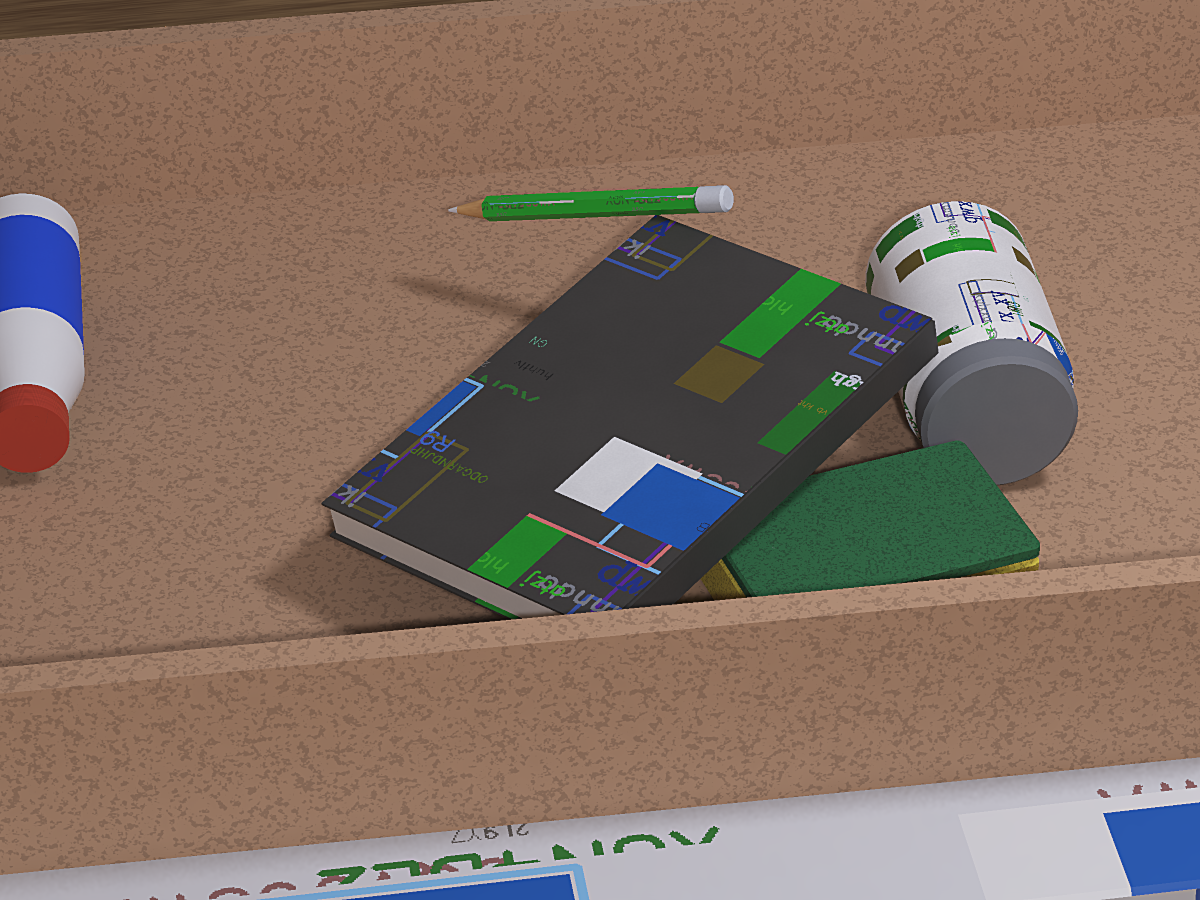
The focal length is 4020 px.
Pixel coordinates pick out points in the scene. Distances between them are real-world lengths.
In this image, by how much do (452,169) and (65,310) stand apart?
0.20 m

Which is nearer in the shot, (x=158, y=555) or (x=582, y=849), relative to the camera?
(x=582, y=849)

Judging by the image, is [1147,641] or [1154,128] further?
[1154,128]

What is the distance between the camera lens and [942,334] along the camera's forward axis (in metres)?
1.42

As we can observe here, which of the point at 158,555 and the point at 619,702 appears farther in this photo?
the point at 158,555

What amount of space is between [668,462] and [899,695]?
0.429 ft

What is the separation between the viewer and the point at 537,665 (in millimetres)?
1267

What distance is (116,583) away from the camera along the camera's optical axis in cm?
140.6

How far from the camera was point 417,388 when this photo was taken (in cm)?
149.7

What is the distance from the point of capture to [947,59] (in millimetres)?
1612

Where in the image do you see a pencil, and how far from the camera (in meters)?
(600, 204), 1.487 meters

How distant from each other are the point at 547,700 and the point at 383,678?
0.176ft

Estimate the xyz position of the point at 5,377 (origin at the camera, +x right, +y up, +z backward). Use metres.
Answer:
(-0.214, 0.026, -1.447)

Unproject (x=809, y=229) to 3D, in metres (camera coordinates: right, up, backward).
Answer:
(0.082, 0.087, -1.579)

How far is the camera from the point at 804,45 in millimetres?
1599

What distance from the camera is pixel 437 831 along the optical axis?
4.276 feet

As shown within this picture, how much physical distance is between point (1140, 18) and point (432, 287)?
30.8cm

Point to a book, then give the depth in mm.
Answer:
(632,429), 1389 mm

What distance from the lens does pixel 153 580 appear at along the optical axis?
1.41m
